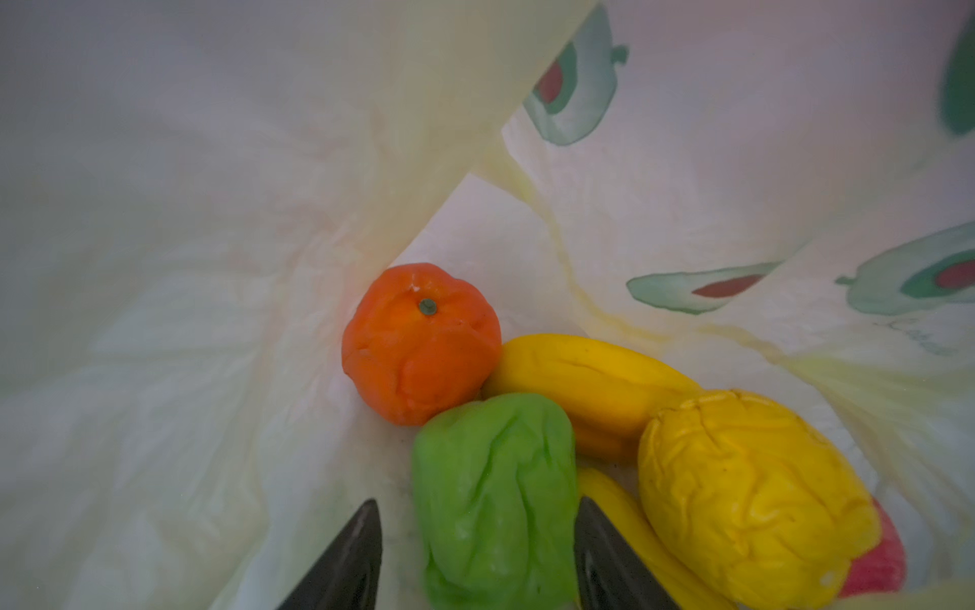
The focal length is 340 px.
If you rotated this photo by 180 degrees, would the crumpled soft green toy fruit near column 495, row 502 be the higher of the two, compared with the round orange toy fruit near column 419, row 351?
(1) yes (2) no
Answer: 1
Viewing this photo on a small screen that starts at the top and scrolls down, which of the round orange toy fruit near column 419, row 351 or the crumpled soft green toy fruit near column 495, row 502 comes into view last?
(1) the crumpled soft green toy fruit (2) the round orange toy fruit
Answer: 1
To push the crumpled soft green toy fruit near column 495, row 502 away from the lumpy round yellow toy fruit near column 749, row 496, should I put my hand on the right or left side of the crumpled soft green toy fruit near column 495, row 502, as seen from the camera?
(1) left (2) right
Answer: 2
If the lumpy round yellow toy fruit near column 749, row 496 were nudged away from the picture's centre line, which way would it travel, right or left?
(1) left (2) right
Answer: 2
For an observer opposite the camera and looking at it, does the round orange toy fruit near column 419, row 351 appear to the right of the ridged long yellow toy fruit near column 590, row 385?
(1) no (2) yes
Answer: 2
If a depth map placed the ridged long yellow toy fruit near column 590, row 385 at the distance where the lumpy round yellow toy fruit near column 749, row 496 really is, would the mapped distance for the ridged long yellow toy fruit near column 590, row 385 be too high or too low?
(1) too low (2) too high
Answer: 1
